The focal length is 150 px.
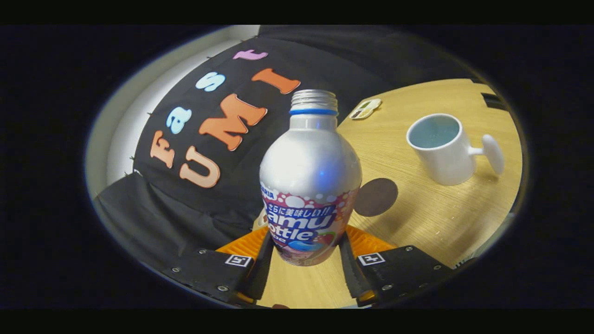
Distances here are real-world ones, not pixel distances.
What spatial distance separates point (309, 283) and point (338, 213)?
0.28 metres

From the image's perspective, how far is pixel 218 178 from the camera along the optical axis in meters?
0.84

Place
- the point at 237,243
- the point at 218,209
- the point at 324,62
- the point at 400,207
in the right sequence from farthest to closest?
the point at 218,209
the point at 324,62
the point at 400,207
the point at 237,243

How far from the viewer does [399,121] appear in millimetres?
326

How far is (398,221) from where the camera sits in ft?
0.64

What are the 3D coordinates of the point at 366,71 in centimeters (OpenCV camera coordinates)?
(39.0, -69.1, 63.9)

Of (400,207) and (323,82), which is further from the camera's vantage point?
(323,82)

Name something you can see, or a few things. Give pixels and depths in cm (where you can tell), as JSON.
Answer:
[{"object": "silver bottle", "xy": [310, 176], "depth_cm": 7.7}, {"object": "white cup", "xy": [440, 148]}, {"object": "dark round coaster", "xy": [376, 197], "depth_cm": 26.7}]

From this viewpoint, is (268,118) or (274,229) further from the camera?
(268,118)

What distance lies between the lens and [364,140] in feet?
1.38

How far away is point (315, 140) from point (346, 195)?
0.04 metres

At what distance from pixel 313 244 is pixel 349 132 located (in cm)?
53.3

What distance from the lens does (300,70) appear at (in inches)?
25.76

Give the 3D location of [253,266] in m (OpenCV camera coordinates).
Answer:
(-0.029, 0.066, 0.074)

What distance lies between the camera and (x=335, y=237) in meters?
0.11

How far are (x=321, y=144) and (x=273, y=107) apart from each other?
788 millimetres

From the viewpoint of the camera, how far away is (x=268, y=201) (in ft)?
0.30

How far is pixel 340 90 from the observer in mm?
714
